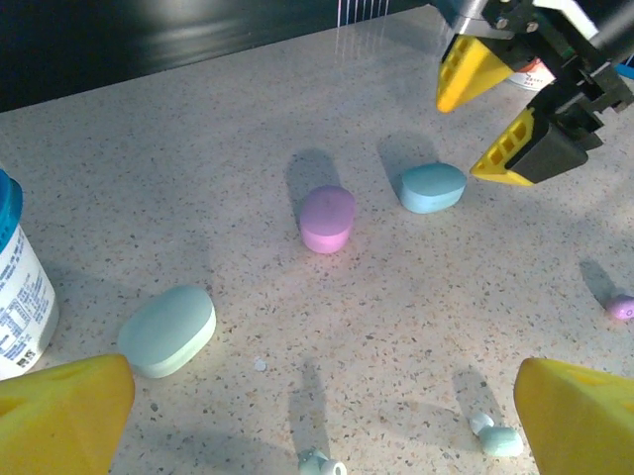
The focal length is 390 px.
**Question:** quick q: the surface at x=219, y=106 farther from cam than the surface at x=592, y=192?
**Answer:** Yes.

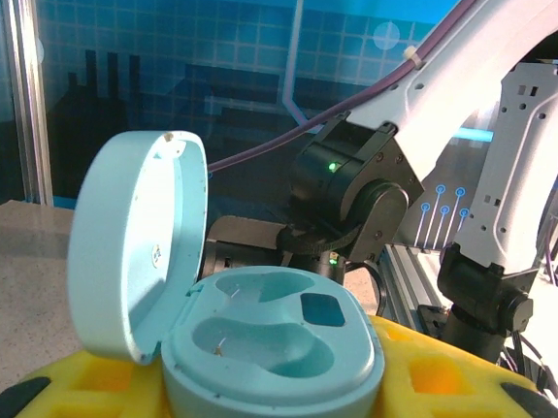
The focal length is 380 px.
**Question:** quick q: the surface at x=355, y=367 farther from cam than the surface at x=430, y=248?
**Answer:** No.

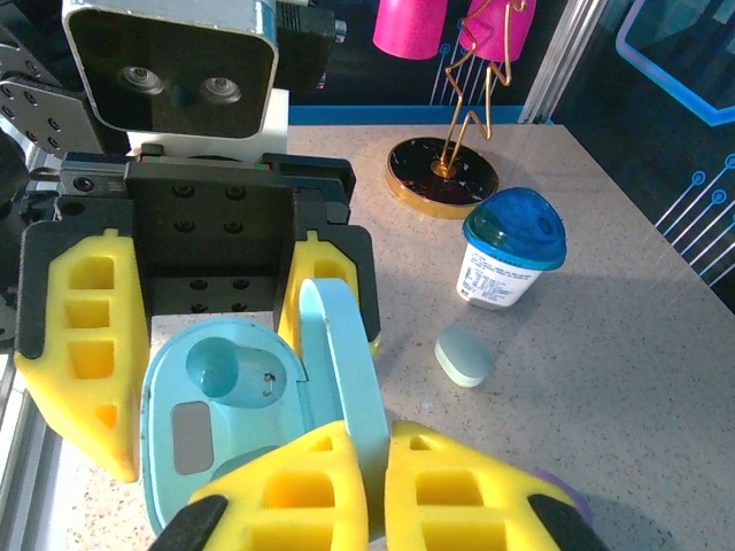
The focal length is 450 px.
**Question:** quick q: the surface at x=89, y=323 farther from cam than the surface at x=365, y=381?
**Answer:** Yes.

